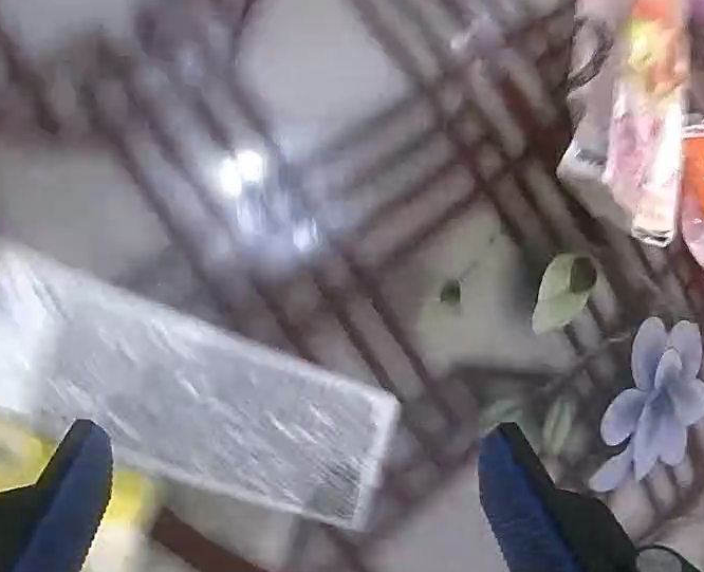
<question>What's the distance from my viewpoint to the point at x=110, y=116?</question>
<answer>7.7 inches.</answer>
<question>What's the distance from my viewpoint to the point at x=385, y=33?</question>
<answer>9.4 inches.</answer>
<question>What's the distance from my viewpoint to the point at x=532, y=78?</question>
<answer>10.4 inches.</answer>
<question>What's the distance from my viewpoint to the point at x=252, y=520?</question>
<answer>7.9 inches.</answer>
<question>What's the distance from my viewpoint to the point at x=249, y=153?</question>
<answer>8.4 inches.</answer>
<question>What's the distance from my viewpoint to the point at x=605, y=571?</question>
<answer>3.0 inches.</answer>
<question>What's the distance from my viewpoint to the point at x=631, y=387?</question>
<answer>10.6 inches.</answer>
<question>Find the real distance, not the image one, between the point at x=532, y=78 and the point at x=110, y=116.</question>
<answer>6.9 inches.</answer>
